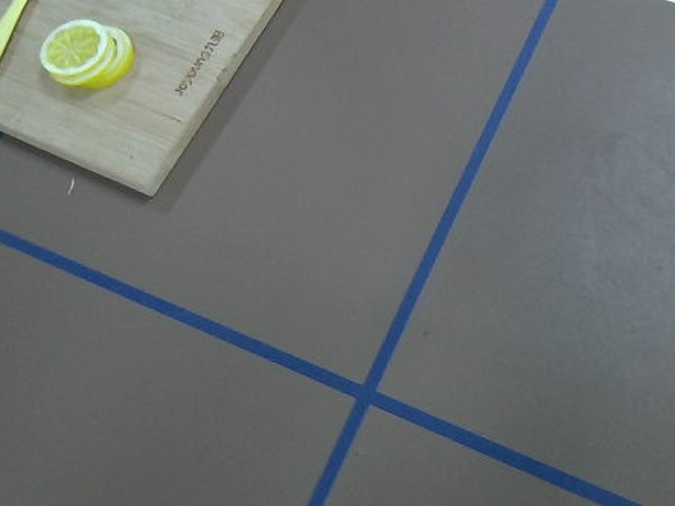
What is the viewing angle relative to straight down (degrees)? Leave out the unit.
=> 26
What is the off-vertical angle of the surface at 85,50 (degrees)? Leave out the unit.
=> 87
